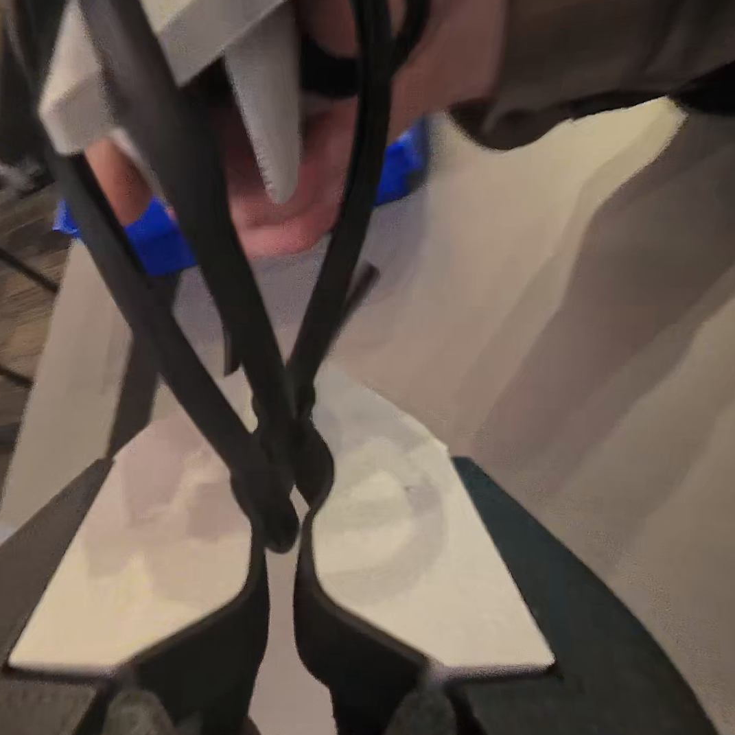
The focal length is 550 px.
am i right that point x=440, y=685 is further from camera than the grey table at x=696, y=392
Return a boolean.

false

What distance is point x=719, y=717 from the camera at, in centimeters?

24.2 cm

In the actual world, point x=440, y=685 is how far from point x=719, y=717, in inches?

9.8 in

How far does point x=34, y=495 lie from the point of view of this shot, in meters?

0.471 m

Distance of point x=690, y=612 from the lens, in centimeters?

26.2 cm

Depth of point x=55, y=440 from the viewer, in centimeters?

49.1 cm

